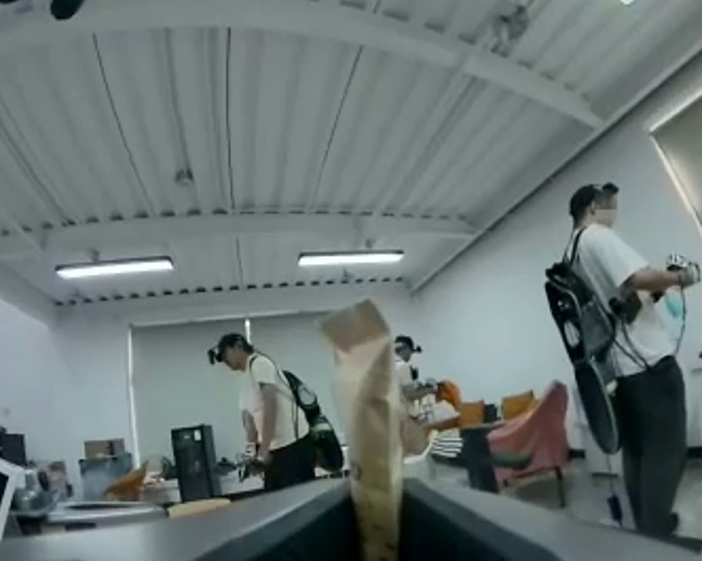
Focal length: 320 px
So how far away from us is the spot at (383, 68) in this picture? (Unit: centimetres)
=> 189.8 centimetres or so.
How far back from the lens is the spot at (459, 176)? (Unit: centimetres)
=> 305.7 centimetres.
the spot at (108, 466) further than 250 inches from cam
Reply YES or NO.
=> NO
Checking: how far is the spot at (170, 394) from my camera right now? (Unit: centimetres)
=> I'd say 408.0 centimetres.
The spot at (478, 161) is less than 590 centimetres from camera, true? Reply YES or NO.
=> YES
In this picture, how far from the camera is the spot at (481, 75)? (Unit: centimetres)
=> The camera is 176.1 centimetres from the spot at (481, 75).
